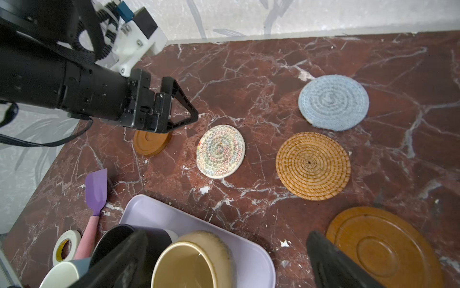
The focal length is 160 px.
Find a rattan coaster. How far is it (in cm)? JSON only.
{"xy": [313, 165], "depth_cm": 26.1}
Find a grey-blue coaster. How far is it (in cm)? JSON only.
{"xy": [334, 102], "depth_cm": 28.6}
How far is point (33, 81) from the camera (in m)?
0.139
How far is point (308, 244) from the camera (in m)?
0.093
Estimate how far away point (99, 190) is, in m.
0.382
